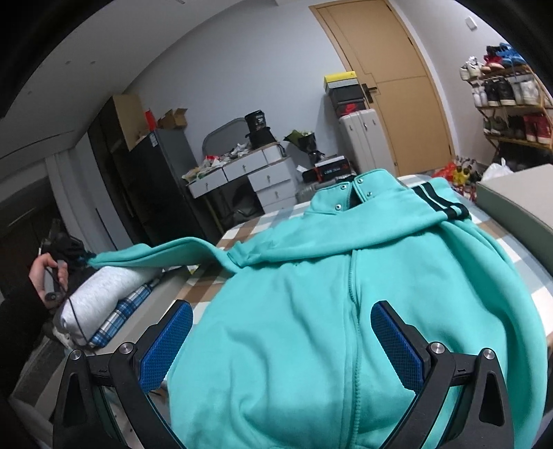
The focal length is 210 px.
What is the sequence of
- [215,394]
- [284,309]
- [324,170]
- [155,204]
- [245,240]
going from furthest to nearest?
1. [155,204]
2. [324,170]
3. [245,240]
4. [284,309]
5. [215,394]

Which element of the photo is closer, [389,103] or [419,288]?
[419,288]

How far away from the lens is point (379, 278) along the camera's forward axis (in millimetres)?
246

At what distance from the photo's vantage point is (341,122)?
1376 millimetres

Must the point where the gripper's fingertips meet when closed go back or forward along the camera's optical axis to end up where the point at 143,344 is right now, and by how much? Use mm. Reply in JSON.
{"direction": "back", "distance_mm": 63}

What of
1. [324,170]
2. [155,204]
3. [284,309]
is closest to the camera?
[284,309]

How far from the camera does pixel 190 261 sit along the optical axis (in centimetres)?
49.3

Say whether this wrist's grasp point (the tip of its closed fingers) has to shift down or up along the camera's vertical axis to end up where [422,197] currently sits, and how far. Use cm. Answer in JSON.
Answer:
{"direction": "up", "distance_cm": 11.6}

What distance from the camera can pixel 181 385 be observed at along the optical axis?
0.606 ft

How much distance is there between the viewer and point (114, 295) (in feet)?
1.038

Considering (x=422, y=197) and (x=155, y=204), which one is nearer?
(x=422, y=197)

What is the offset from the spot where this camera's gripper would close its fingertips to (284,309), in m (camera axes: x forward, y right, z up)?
(0.132, 0.000, -0.054)

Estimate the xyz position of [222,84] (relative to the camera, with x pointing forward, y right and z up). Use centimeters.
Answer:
(165.7, -61.0, 153.4)

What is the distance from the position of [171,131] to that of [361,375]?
7.605ft

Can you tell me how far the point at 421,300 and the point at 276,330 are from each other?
16.2cm

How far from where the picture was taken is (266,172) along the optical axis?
5.338 feet

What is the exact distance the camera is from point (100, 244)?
214.8cm

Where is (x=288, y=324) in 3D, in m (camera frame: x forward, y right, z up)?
(0.231, 0.005, -0.099)

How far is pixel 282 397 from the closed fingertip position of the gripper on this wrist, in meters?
0.101

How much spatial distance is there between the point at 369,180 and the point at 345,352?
0.440 metres

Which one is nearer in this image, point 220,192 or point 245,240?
point 245,240

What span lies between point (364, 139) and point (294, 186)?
66.0 centimetres

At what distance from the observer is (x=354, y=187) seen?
504 mm

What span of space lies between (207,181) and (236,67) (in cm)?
121.5

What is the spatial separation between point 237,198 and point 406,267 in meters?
2.022

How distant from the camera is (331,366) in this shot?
0.156 meters

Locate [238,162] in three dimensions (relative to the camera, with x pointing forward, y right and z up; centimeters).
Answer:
(161.7, -36.1, 61.0)
